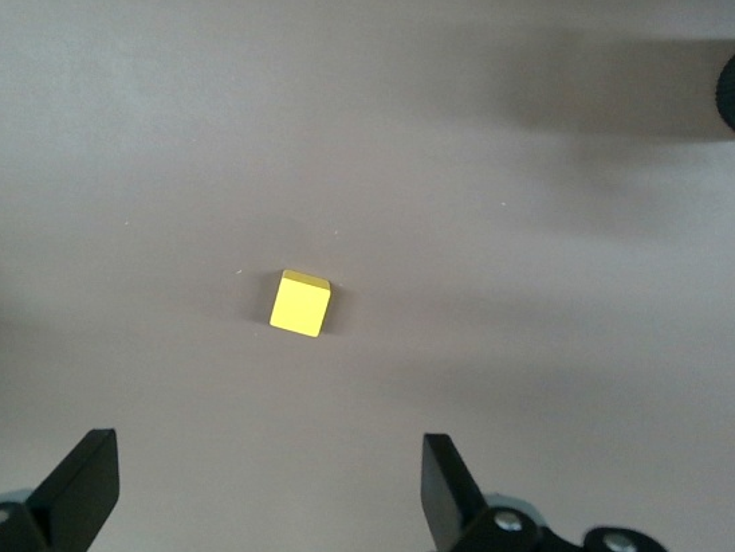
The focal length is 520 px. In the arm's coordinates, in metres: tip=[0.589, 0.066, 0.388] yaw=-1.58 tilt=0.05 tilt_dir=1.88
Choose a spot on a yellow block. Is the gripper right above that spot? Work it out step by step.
Yellow block: pixel (303, 294)
Going straight down, the gripper lands at: (313, 264)
Error right in the picture ≈ -0.009 m
Error up in the picture ≈ -0.022 m
Picture right, in the arm's axes = (cos(yaw), sin(yaw)) = (cos(-1.58), sin(-1.58)) = (-0.009, -1.000)
Picture up, in the arm's axes = (-sin(yaw), cos(yaw)) = (1.000, -0.009)
Move = error right × picture right + error up × picture up = -0.009 × (-0.009, -1.000) + (-0.022) × (1.000, -0.009) = (-0.022, 0.009) m
Target = tip + move = (0.589, 0.066) + (-0.022, 0.009) = (0.567, 0.075) m
Distance to move = √((-0.022)² + 0.009²) = 0.024 m
Lined up (within 0.02 m)? 0.024 ≥ 0.02, so no
